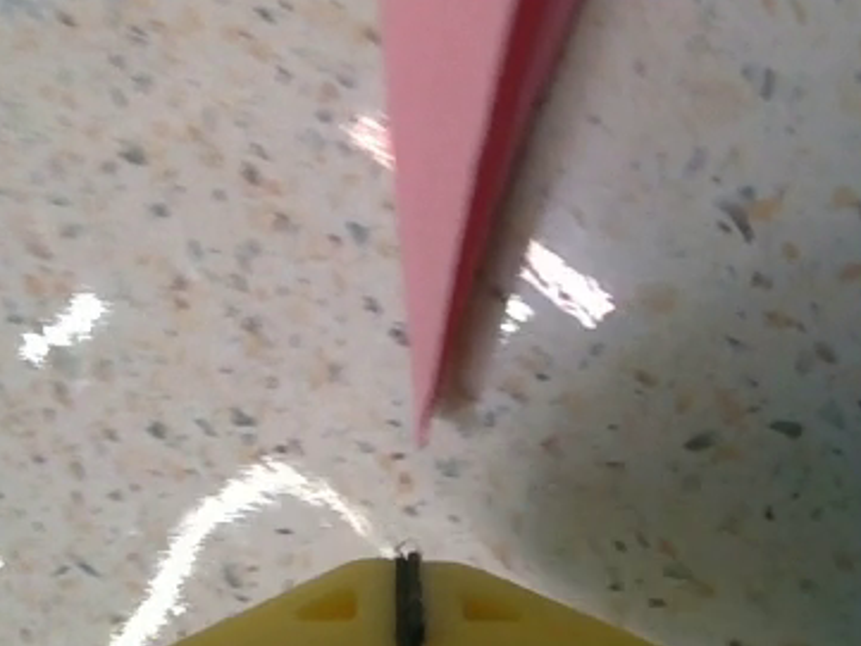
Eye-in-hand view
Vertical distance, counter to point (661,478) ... 0 inches
